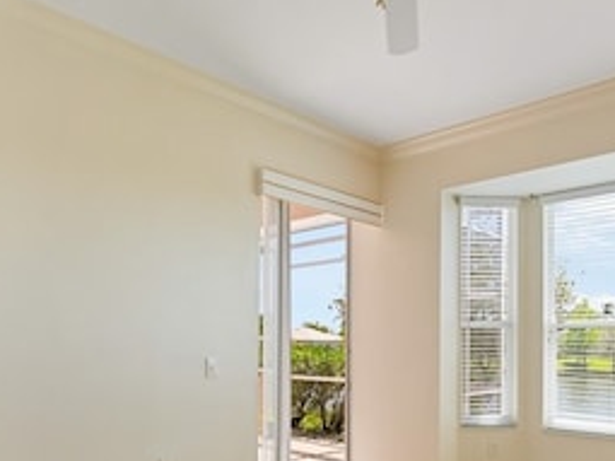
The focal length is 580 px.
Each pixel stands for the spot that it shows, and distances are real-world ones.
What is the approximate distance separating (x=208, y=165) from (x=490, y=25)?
6.02 feet

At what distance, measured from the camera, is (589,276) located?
4279 mm

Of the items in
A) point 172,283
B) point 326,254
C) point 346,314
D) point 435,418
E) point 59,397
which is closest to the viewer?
point 59,397

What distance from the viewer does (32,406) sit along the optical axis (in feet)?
9.55

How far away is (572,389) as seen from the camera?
4220 mm

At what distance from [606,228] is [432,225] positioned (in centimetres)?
130

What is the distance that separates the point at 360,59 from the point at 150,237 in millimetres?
1584

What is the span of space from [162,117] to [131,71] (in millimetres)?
282

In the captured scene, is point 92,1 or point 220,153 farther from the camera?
point 220,153

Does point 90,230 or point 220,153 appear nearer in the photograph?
point 90,230

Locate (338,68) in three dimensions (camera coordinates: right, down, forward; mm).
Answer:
(212, -908, 3680)

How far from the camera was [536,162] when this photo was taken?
4.10 meters

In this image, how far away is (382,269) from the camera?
16.1 feet

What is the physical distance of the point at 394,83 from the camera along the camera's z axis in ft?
12.6

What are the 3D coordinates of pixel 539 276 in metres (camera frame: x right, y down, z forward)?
(1.88, 0.39, 4.54)

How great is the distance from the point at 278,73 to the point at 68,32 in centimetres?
114

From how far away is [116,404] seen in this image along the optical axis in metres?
3.21

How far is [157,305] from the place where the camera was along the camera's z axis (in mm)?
3484

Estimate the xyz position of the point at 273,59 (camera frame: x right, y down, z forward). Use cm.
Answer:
(-17, -93, 360)

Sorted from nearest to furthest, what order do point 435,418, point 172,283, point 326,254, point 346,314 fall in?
point 172,283
point 435,418
point 346,314
point 326,254

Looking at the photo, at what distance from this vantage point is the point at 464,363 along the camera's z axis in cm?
450

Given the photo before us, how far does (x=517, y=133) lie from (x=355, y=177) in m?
1.29

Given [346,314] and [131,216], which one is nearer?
[131,216]
